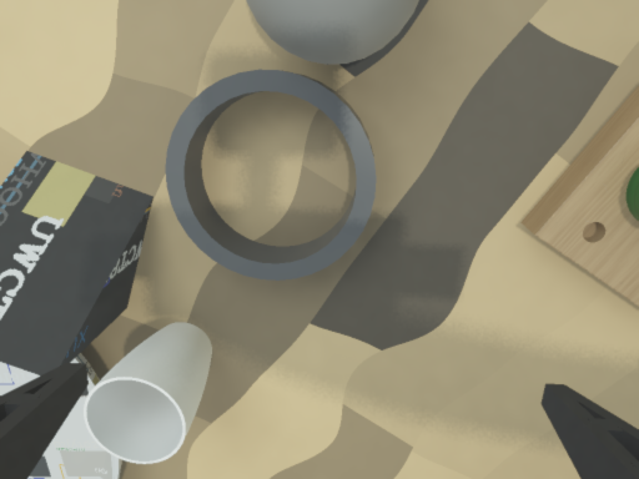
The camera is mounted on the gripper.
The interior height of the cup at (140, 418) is 5.9 cm.
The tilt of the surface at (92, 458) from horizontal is 0 degrees.
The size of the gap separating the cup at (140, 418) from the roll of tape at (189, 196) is 4.7 cm.
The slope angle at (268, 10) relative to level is 54 degrees.
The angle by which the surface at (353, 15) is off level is 38 degrees.
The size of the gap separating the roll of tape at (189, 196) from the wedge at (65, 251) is 1.9 cm.
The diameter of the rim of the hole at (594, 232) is 0.9 cm.
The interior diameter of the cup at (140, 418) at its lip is 4.3 cm.
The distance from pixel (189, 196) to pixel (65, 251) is 6.5 cm.
